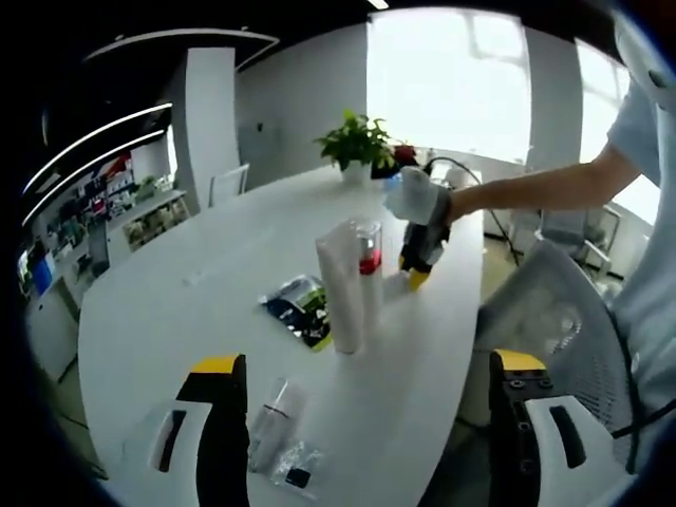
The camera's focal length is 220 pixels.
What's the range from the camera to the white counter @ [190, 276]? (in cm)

Around 43.8 cm.

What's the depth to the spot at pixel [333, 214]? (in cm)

I'd estimate 71.0 cm.

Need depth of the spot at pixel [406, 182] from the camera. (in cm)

Around 28.6 cm.

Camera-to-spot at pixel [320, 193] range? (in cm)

The camera is 93.3 cm from the spot at pixel [320, 193].

